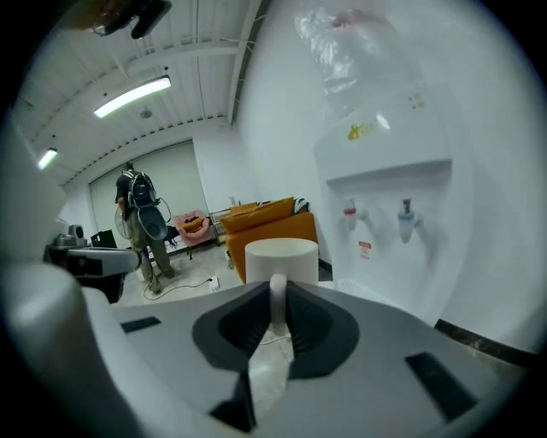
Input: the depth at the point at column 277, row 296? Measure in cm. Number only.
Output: 9.9
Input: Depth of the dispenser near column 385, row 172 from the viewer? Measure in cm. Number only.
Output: 16.3
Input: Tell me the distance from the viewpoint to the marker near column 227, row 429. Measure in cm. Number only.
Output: Marker not visible
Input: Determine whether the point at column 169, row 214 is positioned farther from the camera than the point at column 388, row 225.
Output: Yep
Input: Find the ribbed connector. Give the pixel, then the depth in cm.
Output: No ribbed connector visible
